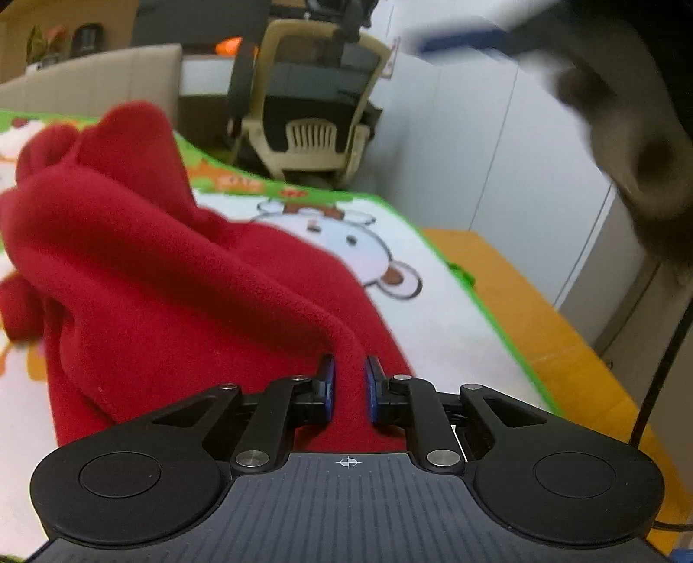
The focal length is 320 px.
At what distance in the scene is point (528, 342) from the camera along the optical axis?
0.974ft

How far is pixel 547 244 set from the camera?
2.266 ft

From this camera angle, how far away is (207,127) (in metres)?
1.202

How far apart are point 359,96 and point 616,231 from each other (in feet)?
3.115

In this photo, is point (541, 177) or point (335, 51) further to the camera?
point (335, 51)

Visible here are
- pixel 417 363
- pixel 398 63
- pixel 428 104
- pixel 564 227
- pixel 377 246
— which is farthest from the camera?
pixel 398 63

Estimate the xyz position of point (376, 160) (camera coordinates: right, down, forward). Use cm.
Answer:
(13.9, -59.7, 146.0)

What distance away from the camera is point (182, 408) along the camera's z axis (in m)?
0.077

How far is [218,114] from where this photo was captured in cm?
116.3

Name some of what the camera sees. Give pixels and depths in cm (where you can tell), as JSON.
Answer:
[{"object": "chair", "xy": [312, 112], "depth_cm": 99.2}, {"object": "cartoon-printed mat", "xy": [403, 277], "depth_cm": 34.6}, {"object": "red fleece garment", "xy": [182, 277]}]

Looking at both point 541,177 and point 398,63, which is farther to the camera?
point 398,63

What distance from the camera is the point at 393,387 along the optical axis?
4.25 inches

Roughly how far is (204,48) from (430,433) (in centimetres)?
173.0

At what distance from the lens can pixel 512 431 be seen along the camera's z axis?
0.215 feet

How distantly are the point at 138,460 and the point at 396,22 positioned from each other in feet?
5.608

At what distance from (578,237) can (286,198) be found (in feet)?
2.104

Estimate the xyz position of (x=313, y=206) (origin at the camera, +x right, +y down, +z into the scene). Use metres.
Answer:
(-0.050, -0.120, 0.477)

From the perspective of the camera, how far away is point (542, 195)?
67.8cm
